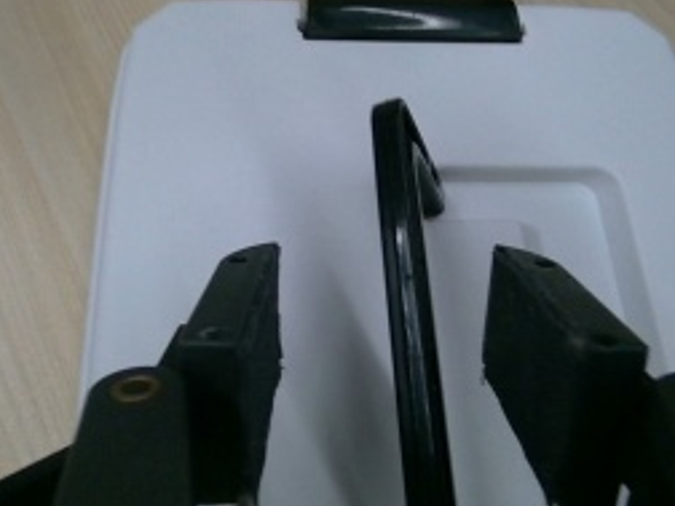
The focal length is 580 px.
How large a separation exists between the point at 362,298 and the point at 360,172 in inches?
1.41

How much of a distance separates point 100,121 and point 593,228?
156mm

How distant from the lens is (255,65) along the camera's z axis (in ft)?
0.554

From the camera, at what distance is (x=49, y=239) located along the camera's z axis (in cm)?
17.3

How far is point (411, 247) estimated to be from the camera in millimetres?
111

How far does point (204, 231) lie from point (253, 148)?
0.090 feet

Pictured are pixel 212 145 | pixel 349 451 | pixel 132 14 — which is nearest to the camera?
pixel 349 451

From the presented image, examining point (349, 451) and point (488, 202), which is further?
point (488, 202)

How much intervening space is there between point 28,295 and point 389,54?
0.419 ft

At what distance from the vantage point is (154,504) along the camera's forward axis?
52 millimetres

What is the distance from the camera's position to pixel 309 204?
155 mm

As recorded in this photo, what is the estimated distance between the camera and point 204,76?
6.56 inches

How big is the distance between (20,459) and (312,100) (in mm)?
125

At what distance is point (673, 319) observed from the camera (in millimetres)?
150

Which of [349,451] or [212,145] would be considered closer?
[349,451]

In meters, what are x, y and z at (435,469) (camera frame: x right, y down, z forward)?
(0.017, 0.037, 0.100)

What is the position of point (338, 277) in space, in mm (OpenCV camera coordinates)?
(0, 6, 148)

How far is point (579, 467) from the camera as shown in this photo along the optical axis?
73 mm

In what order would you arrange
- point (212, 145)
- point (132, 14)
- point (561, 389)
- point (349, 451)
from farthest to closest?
point (132, 14), point (212, 145), point (349, 451), point (561, 389)

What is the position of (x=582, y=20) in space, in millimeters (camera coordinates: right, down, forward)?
(79, -75, 187)

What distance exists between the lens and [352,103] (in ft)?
0.548

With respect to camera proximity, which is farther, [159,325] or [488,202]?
[488,202]

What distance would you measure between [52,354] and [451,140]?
0.128m
